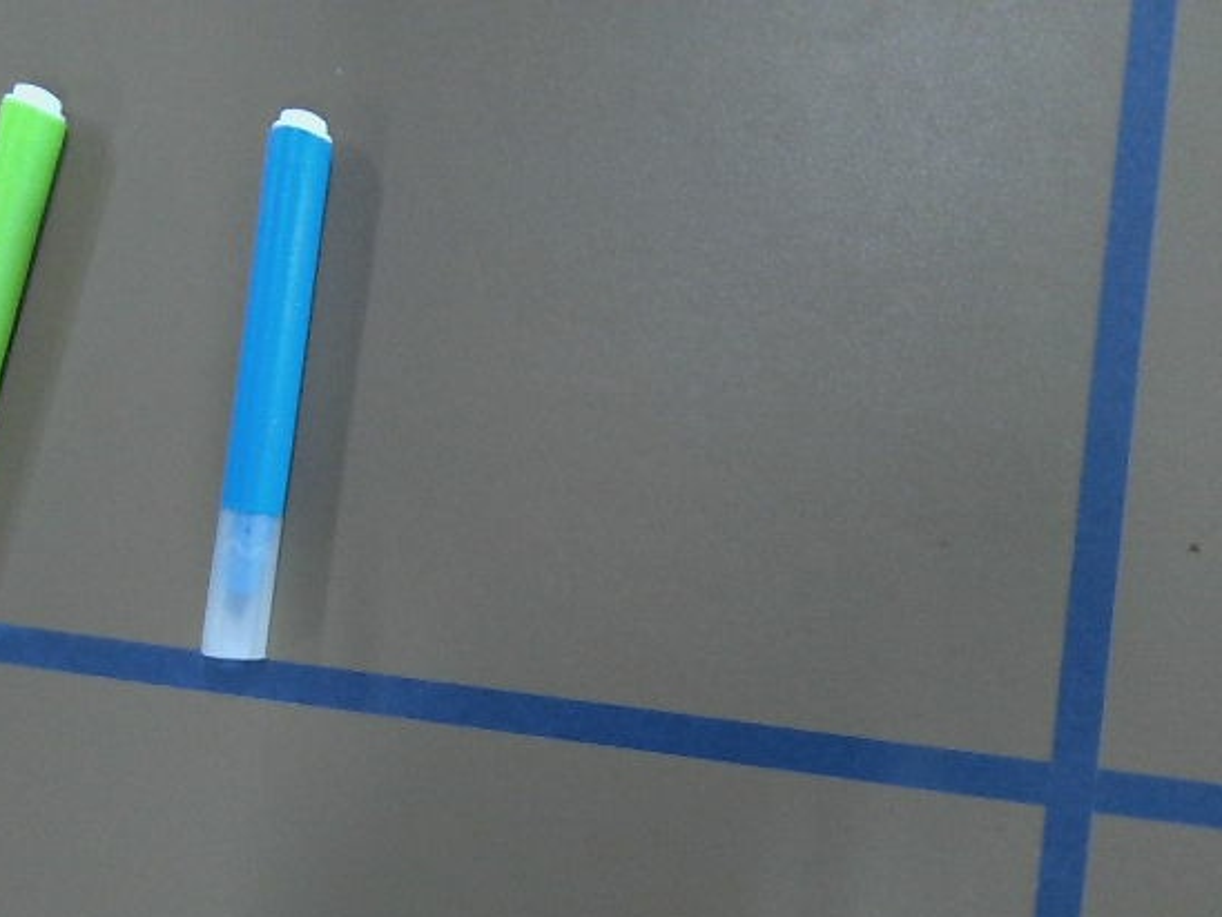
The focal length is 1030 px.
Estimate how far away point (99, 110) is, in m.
0.268
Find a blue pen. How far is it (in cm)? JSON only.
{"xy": [299, 143], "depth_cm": 24.8}
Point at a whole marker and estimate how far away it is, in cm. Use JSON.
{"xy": [32, 128], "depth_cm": 25.7}
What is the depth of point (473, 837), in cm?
24.9
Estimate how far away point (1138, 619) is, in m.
0.234
